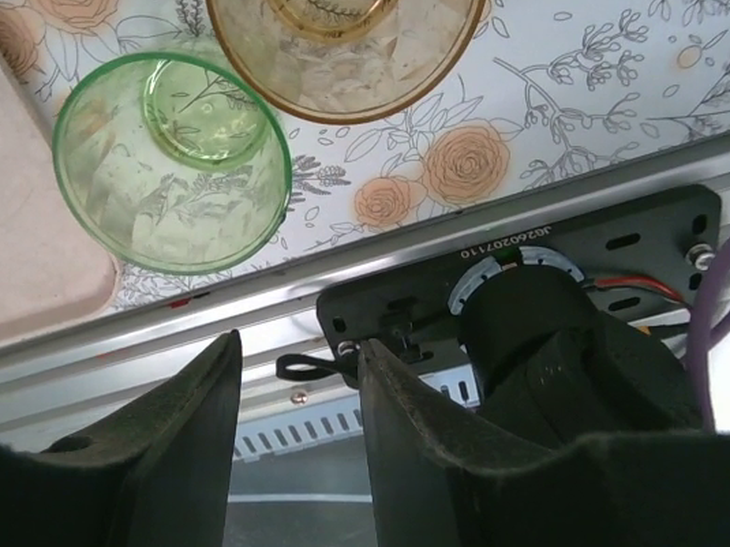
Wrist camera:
If the camera image were flipped horizontally, on which side of the orange tumbler at (x=344, y=22) would the green tumbler at (x=169, y=160) appear, right or left? Answer in JSON.
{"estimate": "right"}
If this photo were mirrored horizontally, which would appear on the left, the orange tumbler at (x=344, y=22) or the green tumbler at (x=169, y=160)? Answer in JSON.
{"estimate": "the orange tumbler"}
